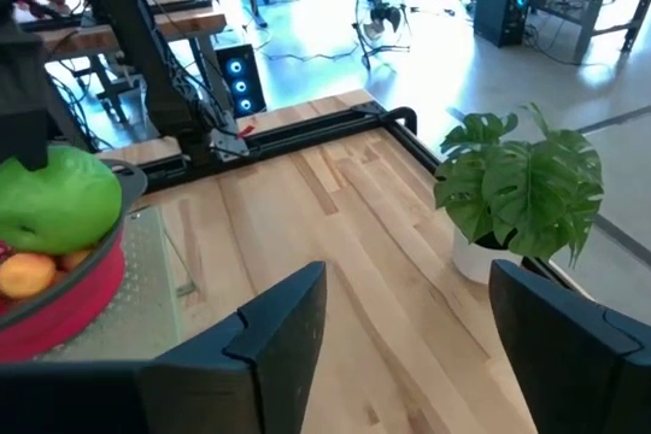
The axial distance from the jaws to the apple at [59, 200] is 0.163 m.
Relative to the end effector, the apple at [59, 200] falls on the left.
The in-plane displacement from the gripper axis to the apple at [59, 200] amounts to 0.236 m left and 0.031 m down.
